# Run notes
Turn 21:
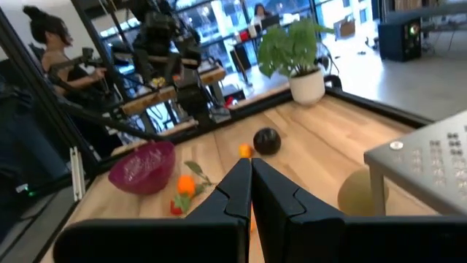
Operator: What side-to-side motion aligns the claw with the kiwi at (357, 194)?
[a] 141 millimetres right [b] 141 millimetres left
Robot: a
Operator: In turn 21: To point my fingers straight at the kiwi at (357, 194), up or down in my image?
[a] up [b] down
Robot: b
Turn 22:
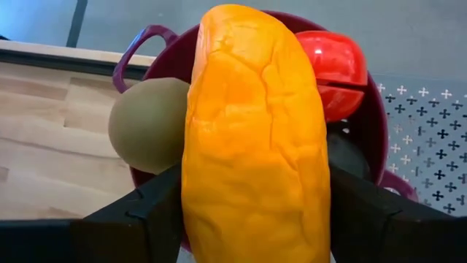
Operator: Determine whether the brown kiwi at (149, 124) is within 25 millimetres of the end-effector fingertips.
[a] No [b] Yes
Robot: a
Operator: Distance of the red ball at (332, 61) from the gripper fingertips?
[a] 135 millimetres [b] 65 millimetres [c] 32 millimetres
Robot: b
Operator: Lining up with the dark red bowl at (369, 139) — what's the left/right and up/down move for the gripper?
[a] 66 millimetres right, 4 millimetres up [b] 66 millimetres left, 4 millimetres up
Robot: a
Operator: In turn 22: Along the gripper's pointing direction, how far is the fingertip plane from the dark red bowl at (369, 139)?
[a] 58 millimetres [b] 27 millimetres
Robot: b
